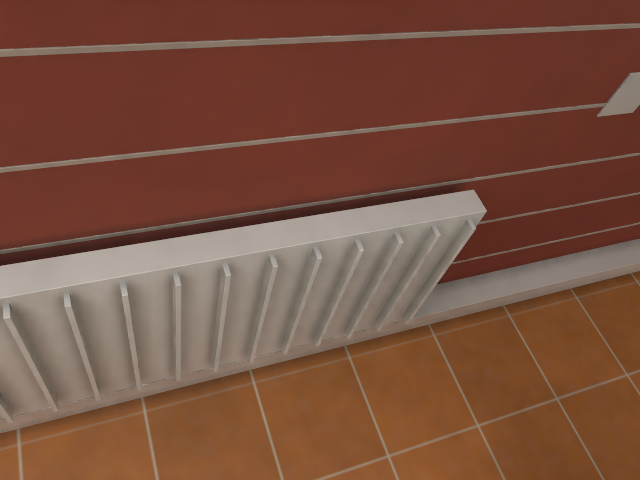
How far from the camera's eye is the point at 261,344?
1559mm

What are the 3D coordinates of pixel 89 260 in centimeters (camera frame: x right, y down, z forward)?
(-43.8, 3.9, 106.7)

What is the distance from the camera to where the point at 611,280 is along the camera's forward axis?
2234 mm

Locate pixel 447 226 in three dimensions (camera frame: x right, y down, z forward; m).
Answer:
(0.306, -0.032, 1.351)

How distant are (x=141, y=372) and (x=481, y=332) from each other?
3.775 feet

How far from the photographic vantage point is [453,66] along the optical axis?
3.477 ft

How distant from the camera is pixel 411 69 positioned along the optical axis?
1.028 meters

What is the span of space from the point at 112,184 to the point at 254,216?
328mm

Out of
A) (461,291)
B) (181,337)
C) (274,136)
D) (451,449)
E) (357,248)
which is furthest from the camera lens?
(461,291)

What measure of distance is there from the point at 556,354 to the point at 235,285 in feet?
4.248

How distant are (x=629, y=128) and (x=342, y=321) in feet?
3.061

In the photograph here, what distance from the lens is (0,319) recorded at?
3.417 feet

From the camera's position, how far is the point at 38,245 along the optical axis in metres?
1.074

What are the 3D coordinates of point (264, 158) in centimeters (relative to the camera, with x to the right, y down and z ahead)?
(-10.8, -15.8, 109.2)

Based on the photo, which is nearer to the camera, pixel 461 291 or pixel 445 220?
pixel 445 220

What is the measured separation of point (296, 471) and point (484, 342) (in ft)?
2.600

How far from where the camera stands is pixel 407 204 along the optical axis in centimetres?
131.5

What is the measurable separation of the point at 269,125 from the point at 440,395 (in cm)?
115.2

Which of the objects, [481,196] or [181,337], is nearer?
[181,337]

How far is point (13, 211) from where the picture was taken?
3.223 feet

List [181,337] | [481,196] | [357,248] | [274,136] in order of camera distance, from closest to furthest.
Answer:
[274,136] → [357,248] → [181,337] → [481,196]

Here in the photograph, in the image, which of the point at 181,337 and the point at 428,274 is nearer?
the point at 181,337

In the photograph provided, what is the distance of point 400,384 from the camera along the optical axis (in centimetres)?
179.2
